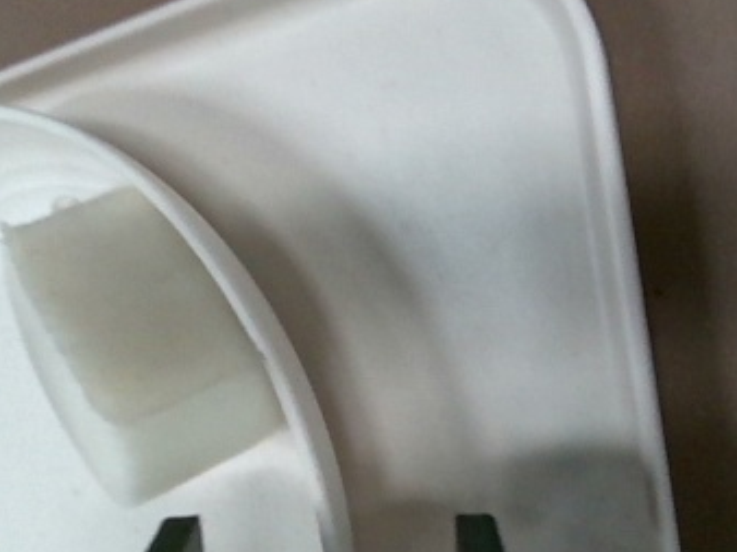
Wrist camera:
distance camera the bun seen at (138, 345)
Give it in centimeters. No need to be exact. 17 centimeters
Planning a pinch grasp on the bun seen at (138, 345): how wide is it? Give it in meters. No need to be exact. 0.04 meters
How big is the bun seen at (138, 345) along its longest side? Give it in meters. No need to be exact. 0.06 meters
